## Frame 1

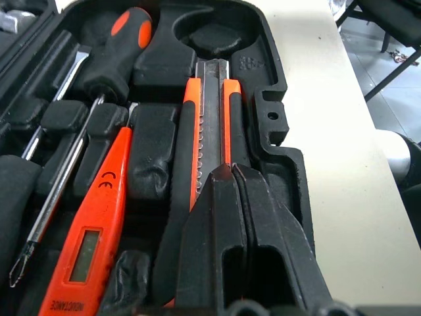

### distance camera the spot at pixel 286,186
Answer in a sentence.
From the look of it, the spot at pixel 286,186 is 9.9 centimeters from the camera.

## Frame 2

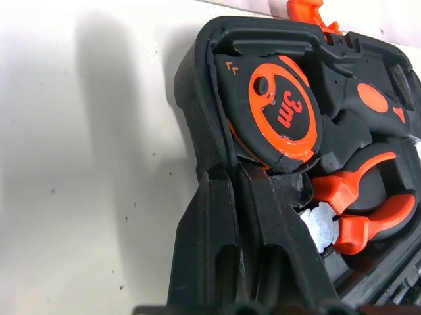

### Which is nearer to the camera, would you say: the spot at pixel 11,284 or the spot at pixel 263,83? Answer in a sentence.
Comparing how far the spot at pixel 11,284 and the spot at pixel 263,83 are from the camera, the nearer is the spot at pixel 11,284.

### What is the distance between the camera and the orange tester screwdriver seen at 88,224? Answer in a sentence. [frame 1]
The camera is separated from the orange tester screwdriver seen at 88,224 by 8.4 centimeters.

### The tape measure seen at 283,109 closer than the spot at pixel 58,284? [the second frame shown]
no

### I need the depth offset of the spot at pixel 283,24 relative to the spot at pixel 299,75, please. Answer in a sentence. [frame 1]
Compared with the spot at pixel 299,75, the spot at pixel 283,24 is farther from the lens by 3.4 centimeters.

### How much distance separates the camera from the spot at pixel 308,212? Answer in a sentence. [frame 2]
The camera sees the spot at pixel 308,212 at a depth of 11.6 centimeters.

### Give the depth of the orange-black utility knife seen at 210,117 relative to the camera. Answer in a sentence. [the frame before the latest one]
In camera coordinates, the orange-black utility knife seen at 210,117 has a depth of 12.1 centimeters.

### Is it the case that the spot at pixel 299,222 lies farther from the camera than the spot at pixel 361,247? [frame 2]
no

